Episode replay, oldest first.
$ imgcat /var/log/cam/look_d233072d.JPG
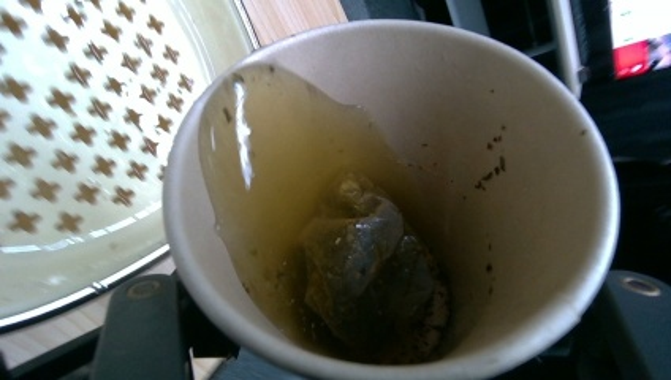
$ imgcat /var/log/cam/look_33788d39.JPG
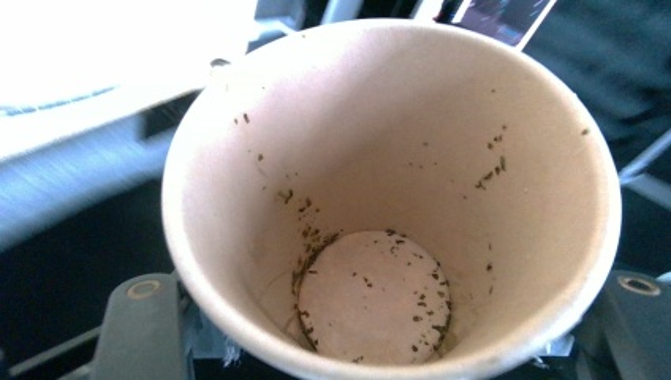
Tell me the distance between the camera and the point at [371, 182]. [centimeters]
15.7 cm

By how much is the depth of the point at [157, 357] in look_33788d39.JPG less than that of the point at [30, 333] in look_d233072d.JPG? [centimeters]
13.1 cm

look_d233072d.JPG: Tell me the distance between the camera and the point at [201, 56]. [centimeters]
27.1 cm

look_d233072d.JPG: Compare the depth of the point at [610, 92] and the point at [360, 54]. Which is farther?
The point at [610, 92]

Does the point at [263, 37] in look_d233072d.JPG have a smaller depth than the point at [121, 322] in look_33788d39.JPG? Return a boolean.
False

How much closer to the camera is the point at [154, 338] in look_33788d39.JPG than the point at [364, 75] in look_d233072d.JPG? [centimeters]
5.0 cm

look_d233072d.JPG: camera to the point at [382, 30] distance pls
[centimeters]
9.4 cm

